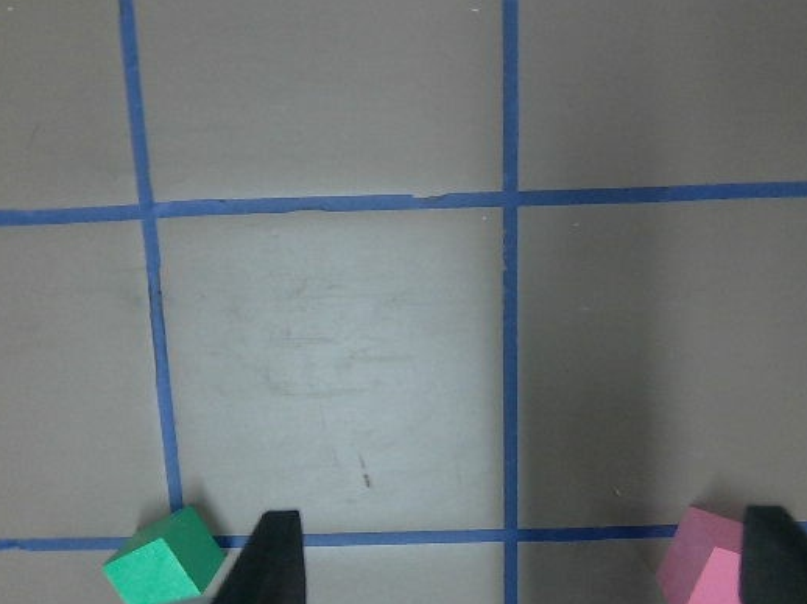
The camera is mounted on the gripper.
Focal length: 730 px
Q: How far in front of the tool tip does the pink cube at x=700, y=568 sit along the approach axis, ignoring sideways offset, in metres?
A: Approx. 0.292 m.
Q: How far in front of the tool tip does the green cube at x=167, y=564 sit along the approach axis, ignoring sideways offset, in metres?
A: Approx. 0.298 m.
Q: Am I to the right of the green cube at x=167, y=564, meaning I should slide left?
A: Yes.
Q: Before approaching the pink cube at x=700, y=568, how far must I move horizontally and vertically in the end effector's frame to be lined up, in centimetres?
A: 13.3 cm to the right; 17.1 cm down.
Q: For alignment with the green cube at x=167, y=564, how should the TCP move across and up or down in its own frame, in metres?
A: 0.222 m to the left; 0.176 m down.
